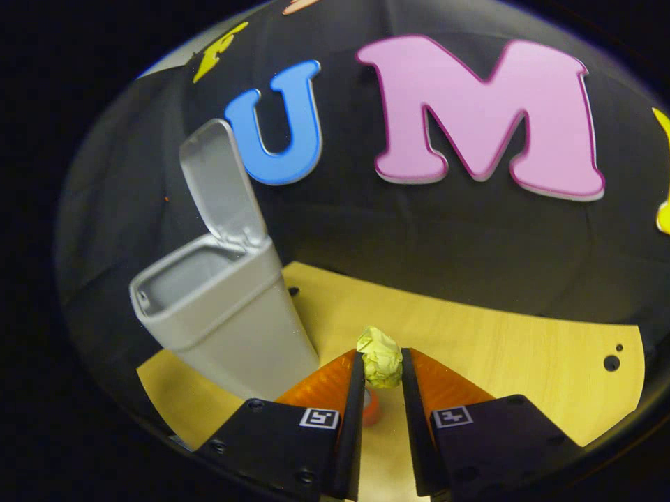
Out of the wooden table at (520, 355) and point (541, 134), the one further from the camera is the wooden table at (520, 355).
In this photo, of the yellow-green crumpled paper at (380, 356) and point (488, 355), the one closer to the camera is the yellow-green crumpled paper at (380, 356).
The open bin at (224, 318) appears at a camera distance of 21 cm.
